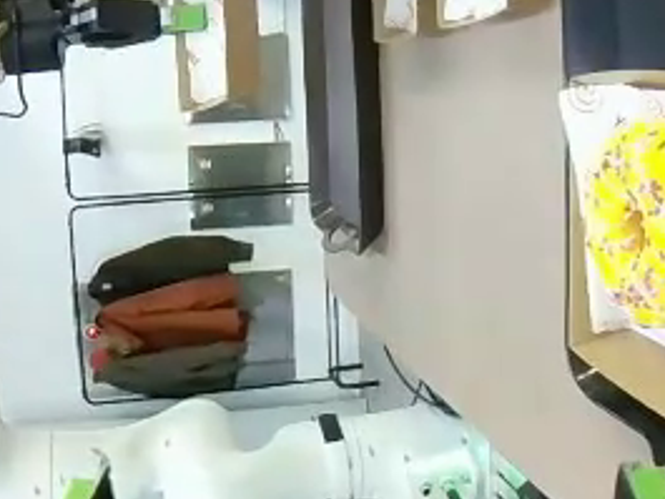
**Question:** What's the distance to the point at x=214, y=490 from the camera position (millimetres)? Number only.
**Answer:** 1047

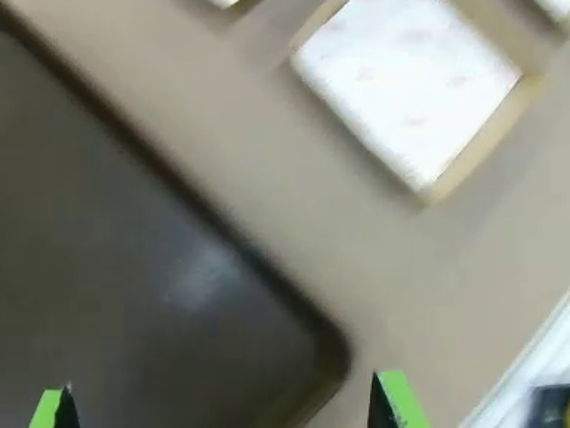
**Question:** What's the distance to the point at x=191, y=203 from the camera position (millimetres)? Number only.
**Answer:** 354

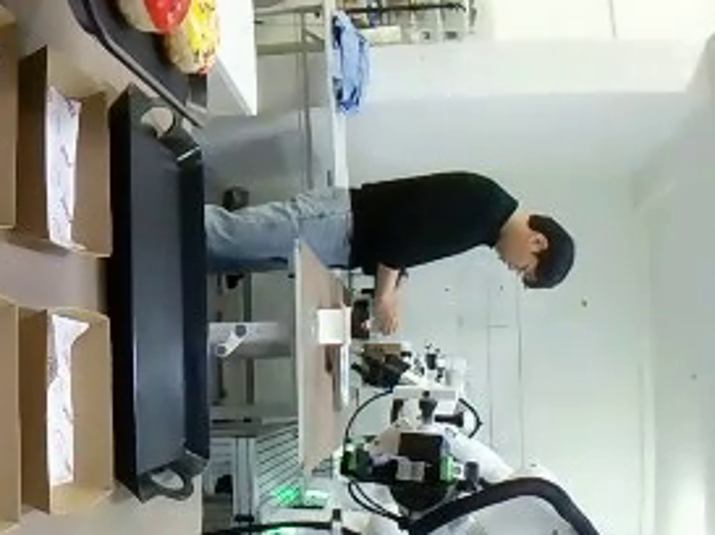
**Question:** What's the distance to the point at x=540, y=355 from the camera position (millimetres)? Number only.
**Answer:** 4820

